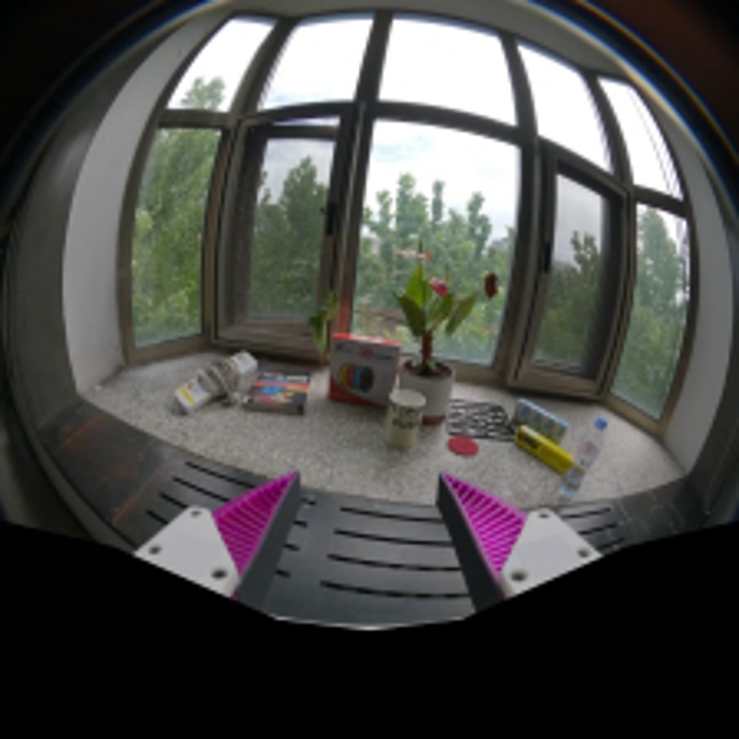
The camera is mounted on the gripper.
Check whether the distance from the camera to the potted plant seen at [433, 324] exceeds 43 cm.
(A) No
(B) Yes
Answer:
B
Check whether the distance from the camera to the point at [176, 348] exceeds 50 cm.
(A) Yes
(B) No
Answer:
A
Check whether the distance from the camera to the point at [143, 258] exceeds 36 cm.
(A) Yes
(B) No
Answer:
A
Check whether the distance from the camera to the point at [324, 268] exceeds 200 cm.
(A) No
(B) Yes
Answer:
A
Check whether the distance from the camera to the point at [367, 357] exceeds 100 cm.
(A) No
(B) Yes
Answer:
A
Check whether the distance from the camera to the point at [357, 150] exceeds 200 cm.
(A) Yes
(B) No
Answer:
B
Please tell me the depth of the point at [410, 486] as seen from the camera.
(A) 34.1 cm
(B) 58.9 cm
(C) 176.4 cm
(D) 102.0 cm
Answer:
B
